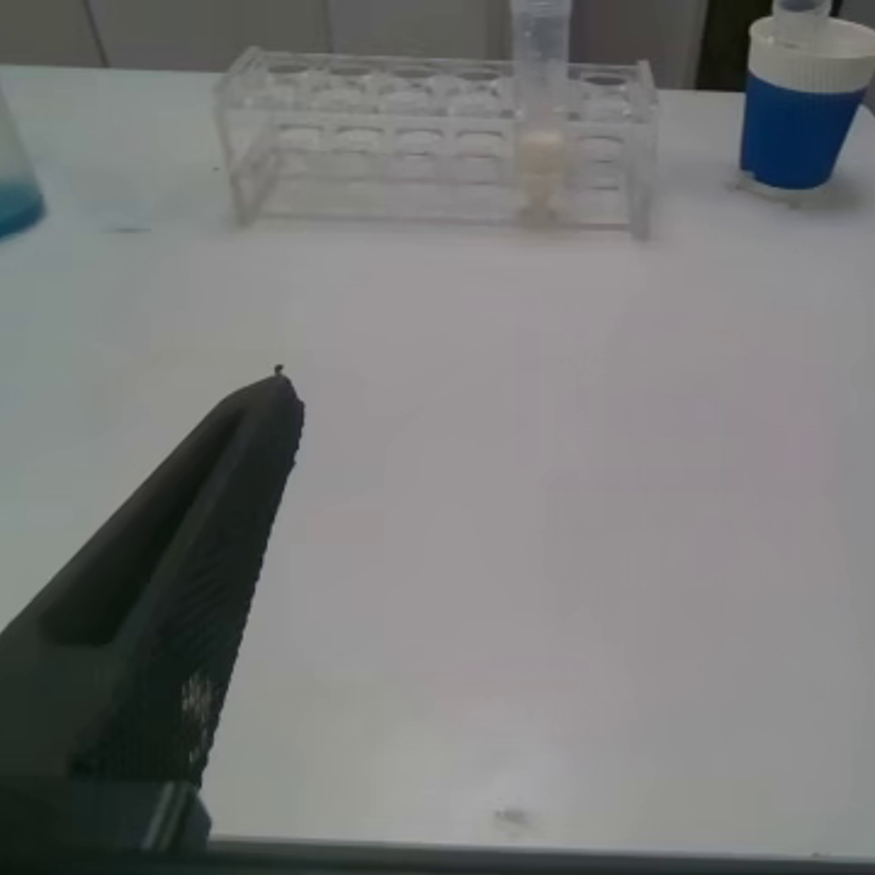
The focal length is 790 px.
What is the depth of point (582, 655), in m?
0.26
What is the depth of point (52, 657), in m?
0.07
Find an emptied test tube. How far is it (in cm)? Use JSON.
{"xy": [543, 105], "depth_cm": 43.2}
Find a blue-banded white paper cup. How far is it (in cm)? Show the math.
Location: (808, 83)
Edge pixels: (748, 101), (856, 111)
Size in pixels = √((856 − 748)² + (111 − 101)²) = 108 px
Actual size ≈ 6.3 cm
Distance = focal length × actual size ÷ size in pixels = 790 × 6.3 ÷ 108 = 46.1 cm
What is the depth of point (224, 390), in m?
0.35
